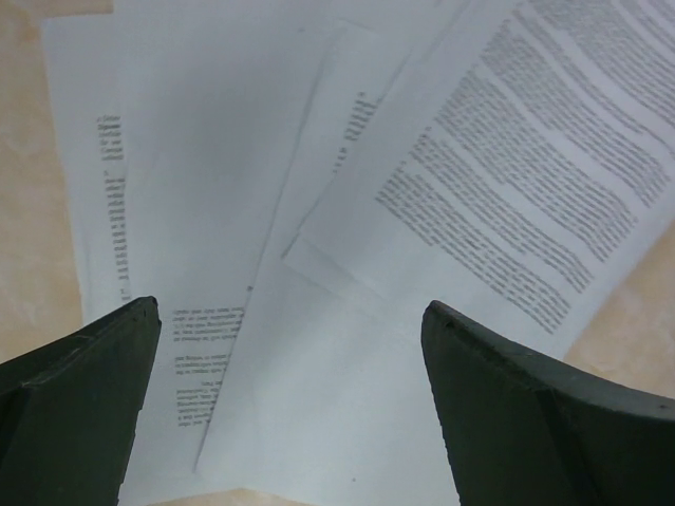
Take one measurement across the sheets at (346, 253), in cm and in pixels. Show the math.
Actual size ≈ 37.6 cm
Edges: (75, 253), (643, 253)
Size in pixels = 643 − 75 = 568 px
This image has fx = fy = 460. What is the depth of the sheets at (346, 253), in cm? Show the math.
Depth = focal length × actual size / size in pixels = 460 × 37.6 / 568 = 30.5 cm
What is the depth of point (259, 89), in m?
0.27
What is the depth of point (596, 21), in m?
0.29
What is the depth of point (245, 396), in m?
0.29
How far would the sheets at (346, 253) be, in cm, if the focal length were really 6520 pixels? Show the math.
Depth = focal length × actual size / size in pixels = 6520 × 37.6 / 568 = 431.6 cm
